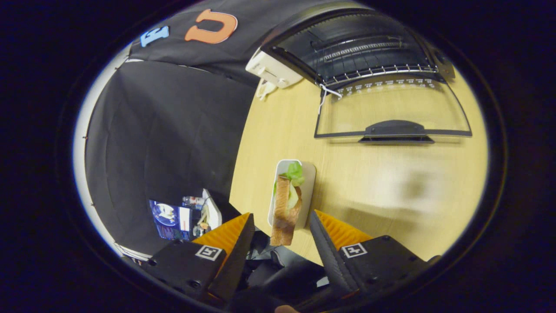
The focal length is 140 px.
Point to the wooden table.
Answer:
(391, 196)

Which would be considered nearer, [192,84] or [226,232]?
[226,232]

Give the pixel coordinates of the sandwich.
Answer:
[286, 208]

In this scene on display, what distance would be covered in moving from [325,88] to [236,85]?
831 mm

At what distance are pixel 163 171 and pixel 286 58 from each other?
3.532 ft

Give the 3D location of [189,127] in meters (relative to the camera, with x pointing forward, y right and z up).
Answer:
(0.784, -0.639, 0.240)

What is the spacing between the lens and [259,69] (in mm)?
286

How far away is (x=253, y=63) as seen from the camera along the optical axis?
0.877 ft

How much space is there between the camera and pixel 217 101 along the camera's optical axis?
2.707 ft

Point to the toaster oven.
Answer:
(369, 52)

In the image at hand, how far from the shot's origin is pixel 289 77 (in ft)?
1.071

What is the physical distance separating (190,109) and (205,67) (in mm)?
350

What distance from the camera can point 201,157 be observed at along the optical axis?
35.07 inches

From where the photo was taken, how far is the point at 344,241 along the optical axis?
0.072 metres

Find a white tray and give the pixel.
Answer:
(307, 182)

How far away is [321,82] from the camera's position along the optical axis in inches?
9.80

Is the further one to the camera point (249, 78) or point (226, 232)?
point (249, 78)

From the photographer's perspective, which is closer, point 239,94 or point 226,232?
point 226,232

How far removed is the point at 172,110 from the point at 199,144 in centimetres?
36.5

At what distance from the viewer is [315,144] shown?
0.302 metres

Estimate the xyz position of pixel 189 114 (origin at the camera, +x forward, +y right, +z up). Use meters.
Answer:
(0.755, -0.635, 0.338)
